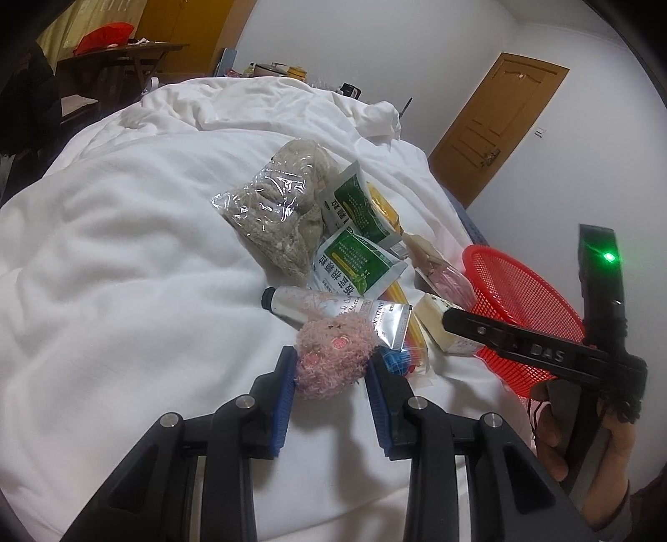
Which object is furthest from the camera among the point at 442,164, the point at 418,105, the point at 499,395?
the point at 442,164

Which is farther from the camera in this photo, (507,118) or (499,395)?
(507,118)

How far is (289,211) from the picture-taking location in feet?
0.68

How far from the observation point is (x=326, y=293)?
17.3 cm

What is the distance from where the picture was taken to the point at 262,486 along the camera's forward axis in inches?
3.29

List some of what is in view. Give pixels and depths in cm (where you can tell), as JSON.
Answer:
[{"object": "white duvet", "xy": [125, 250], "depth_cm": 11.6}, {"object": "pink plush toy", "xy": [334, 355], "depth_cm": 10.9}, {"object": "hand cream tube", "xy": [334, 313]}]

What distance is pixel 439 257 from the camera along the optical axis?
0.843 feet

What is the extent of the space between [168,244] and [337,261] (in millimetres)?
128

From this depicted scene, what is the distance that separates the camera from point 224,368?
11.8 cm

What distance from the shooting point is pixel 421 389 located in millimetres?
159

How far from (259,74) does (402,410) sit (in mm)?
2175

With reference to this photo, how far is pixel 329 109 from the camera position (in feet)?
1.81

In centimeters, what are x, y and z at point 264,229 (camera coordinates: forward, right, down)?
(19.0, -5.1, -4.4)

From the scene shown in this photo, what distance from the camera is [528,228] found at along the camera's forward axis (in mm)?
1244

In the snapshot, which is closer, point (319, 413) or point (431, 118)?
point (319, 413)

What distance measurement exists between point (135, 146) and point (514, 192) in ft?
6.50

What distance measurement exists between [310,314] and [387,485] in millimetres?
115

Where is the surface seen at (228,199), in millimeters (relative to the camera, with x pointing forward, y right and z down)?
(184, -80, -70)
